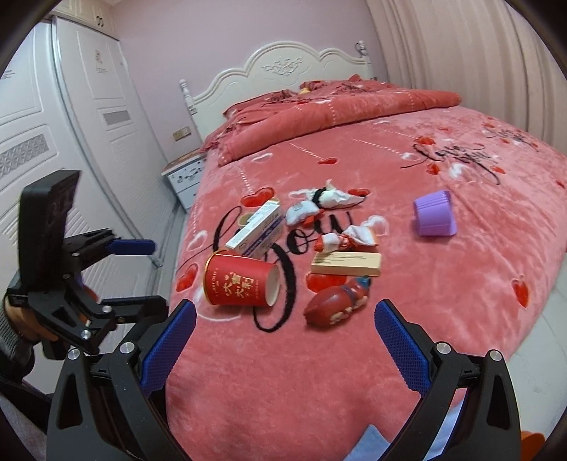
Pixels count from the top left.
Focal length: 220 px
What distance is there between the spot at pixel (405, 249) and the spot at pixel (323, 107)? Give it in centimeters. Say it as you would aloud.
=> eighty-three centimetres
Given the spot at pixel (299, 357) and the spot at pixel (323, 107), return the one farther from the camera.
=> the spot at pixel (323, 107)
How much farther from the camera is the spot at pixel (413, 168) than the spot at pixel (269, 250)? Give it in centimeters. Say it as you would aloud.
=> eight centimetres
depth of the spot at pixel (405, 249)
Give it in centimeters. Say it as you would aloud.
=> twenty-seven centimetres
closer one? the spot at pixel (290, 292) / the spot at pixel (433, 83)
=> the spot at pixel (290, 292)
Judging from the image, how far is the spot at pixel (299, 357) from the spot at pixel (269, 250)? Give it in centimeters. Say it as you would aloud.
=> nineteen centimetres
